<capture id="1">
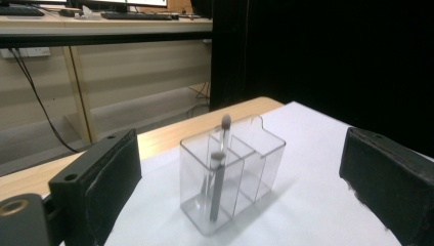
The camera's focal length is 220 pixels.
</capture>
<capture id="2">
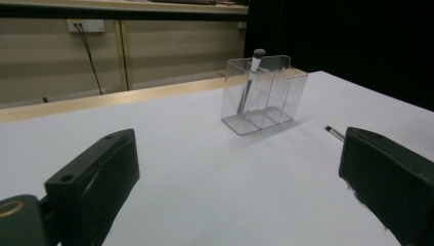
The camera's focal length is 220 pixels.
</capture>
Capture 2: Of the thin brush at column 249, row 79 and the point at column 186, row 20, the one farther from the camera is the point at column 186, row 20.
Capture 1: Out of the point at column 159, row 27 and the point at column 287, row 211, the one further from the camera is the point at column 159, row 27.
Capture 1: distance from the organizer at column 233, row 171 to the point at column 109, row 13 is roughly 150cm
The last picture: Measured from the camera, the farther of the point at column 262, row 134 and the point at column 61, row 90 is the point at column 61, row 90.
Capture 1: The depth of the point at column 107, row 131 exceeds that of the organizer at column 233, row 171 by 132cm.
